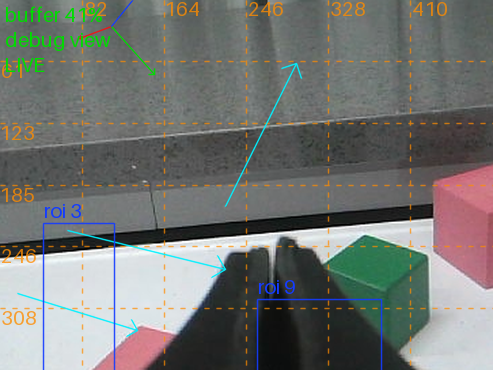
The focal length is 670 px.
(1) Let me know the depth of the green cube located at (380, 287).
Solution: 38.8 cm.
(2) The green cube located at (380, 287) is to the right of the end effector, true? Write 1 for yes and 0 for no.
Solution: 1
